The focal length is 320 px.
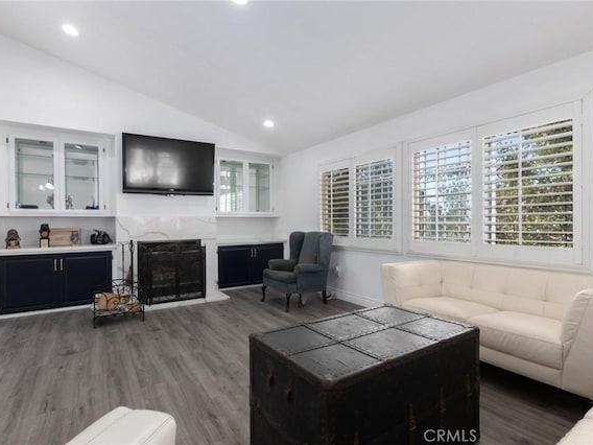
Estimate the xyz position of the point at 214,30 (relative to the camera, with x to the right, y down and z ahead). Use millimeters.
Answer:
(-803, -1865, 3072)

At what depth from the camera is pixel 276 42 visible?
10.1 ft

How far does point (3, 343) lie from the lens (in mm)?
3133

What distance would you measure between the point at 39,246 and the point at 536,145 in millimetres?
6066

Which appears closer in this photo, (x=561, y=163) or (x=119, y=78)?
(x=561, y=163)

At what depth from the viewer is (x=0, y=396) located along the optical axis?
2170mm

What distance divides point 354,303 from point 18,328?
420cm

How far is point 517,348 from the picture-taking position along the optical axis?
223 cm

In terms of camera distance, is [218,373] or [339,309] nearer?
[218,373]

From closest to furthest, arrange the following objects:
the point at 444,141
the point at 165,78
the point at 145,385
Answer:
1. the point at 145,385
2. the point at 444,141
3. the point at 165,78

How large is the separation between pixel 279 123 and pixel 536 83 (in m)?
3.13

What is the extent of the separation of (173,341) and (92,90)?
369 cm

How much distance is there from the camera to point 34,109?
405cm

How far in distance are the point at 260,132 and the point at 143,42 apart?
2.20 meters

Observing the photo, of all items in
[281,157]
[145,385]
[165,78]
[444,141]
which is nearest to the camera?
[145,385]

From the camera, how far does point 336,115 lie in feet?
14.1

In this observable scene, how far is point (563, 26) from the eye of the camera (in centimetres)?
236

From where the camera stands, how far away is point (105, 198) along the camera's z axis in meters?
4.75

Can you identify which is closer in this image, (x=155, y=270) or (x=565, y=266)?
(x=565, y=266)

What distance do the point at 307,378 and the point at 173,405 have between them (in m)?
1.31

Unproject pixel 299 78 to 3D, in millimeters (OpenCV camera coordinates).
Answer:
(23, -1629, 3610)

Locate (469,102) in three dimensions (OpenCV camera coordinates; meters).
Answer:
(1.78, -1.24, 3.35)

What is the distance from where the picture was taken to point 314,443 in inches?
49.4
